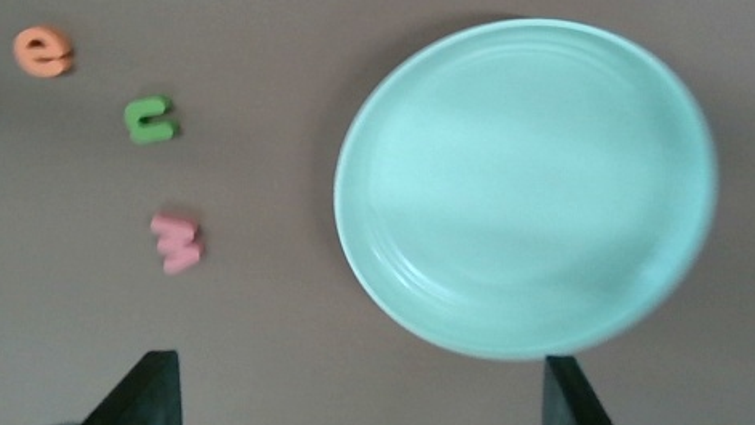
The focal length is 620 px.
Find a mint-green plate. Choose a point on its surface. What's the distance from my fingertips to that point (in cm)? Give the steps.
Where the fingertips would meet: at (367, 369), depth ≈ 16.4 cm
Mint-green plate: at (526, 172), depth ≈ 34.4 cm
Forward = object depth − fingertip depth = 34.4 − 16.4 = 18.0 cm
Right of the fingertips ≈ 7.6 cm
Down from the fingertips ≈ -4.4 cm
Total distance = √(forward² + right² + down²) = √(18.0² + 7.6² + (-4.4)²) = 20.0 cm
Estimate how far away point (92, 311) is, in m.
0.389
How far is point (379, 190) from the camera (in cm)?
34.4
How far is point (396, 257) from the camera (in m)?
0.360
